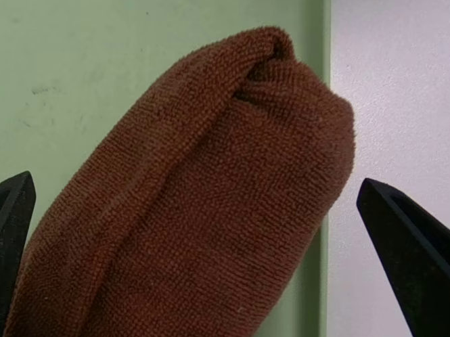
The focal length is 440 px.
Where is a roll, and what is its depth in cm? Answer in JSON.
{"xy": [173, 241], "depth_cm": 11.0}
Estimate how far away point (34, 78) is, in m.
0.17
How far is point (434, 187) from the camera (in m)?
0.18
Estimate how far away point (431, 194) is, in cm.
18.4
